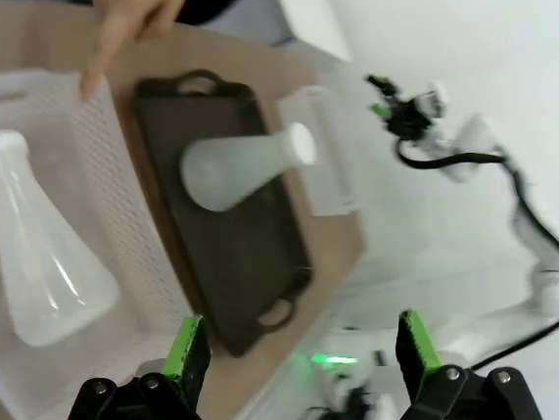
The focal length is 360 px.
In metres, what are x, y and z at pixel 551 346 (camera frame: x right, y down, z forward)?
(1.279, 0.641, 1.230)

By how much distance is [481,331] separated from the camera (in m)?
0.749

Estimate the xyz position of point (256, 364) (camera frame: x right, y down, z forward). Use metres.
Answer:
(-0.037, 0.238, 0.511)

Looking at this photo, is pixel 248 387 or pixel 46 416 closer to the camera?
pixel 46 416

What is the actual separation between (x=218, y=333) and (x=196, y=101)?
0.345 meters

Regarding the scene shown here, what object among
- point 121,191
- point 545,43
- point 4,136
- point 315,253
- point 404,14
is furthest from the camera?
point 404,14

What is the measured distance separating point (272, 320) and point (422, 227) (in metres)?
1.230

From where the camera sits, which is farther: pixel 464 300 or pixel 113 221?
pixel 464 300

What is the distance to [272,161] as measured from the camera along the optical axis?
416 millimetres

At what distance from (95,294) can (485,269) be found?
1.681m

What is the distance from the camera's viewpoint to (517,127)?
1188mm

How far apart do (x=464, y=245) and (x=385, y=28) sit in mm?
1046

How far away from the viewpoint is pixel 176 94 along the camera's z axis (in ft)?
1.597

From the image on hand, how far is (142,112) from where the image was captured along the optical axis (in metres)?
0.410

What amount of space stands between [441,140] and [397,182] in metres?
0.865

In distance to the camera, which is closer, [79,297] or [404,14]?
[79,297]

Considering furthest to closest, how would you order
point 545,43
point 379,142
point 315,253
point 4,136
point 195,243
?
point 379,142, point 545,43, point 315,253, point 195,243, point 4,136

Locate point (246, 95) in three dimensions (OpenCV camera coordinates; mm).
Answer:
(-61, -208, 621)

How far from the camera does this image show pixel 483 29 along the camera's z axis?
113.8 cm

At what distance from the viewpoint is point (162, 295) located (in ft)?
1.149

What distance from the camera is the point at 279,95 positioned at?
776mm

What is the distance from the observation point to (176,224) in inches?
16.93

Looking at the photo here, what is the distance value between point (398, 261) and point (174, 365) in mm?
1723
